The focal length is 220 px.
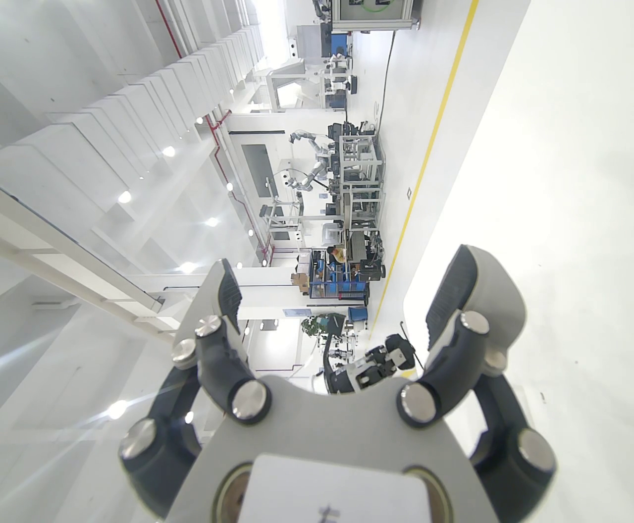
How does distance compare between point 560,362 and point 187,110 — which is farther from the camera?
point 187,110

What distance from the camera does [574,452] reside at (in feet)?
0.772

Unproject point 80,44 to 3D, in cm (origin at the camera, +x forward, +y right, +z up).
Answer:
(318.4, -375.0, 294.0)

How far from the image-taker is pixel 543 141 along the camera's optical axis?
27.5 cm

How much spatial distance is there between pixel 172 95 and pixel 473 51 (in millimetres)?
4623

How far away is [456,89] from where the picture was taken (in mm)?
1738

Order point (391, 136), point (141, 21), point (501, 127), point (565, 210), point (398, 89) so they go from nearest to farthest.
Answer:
point (565, 210), point (501, 127), point (398, 89), point (391, 136), point (141, 21)

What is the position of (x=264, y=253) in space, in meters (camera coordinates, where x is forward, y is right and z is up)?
(7.610, -2.479, -0.293)

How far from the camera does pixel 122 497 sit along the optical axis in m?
3.967

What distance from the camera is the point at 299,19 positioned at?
17.568 ft

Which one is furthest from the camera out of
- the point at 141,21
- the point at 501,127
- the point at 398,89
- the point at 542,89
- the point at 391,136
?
the point at 141,21

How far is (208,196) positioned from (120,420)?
491.8 cm

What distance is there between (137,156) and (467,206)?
4.667 metres

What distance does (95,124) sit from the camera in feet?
9.401

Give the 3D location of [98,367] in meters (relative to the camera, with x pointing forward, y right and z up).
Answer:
(4.045, -4.372, -2.250)

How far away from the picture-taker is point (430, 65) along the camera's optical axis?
2.152 meters

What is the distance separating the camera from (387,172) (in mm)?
3883

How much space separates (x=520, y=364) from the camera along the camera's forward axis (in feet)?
1.018

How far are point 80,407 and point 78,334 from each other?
1.229 metres

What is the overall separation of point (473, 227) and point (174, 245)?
603.7 cm

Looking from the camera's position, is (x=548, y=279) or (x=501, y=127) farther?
(x=501, y=127)

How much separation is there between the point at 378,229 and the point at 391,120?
2.010 m

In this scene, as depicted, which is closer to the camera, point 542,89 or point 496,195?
point 542,89
